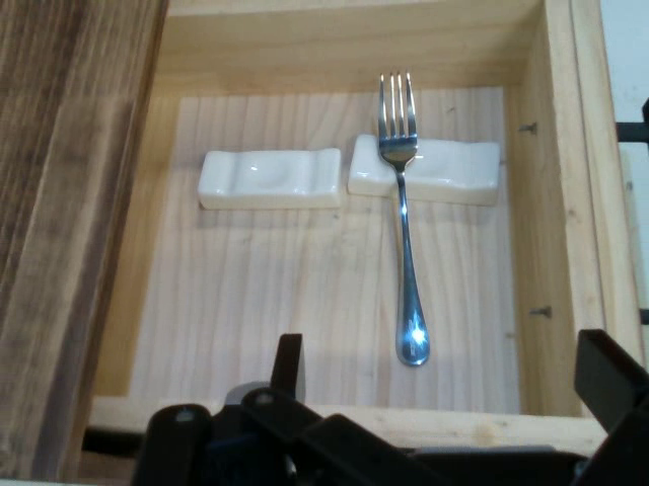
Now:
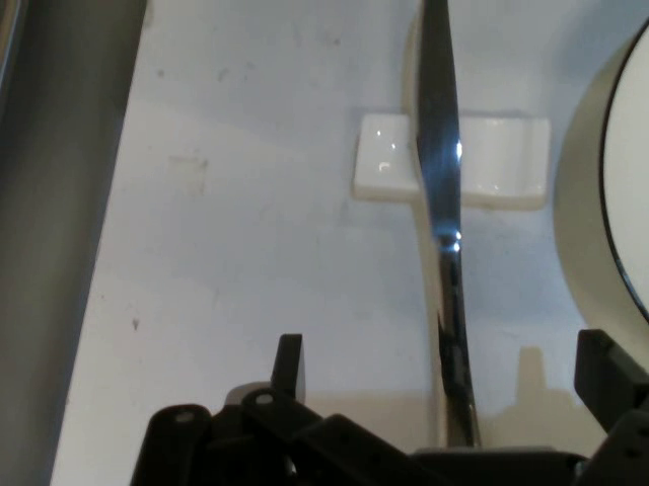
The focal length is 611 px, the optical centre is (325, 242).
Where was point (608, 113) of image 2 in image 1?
out of view
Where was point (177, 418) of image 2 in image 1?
on the gripper
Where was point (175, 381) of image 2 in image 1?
out of view
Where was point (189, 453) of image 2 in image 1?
on the gripper
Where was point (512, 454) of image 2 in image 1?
on the gripper
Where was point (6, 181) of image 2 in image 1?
out of view
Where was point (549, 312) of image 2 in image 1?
out of view
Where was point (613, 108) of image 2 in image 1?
out of view
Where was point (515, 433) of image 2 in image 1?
out of view
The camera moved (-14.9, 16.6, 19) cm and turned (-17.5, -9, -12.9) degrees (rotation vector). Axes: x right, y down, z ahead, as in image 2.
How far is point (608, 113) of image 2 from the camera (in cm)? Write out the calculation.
In image 1: out of view, so can't triangulate
Estimated depth: about 21.2 cm
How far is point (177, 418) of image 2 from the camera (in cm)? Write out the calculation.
In image 1: it moves with the camera, so can't triangulate
Estimated depth: about 12.0 cm
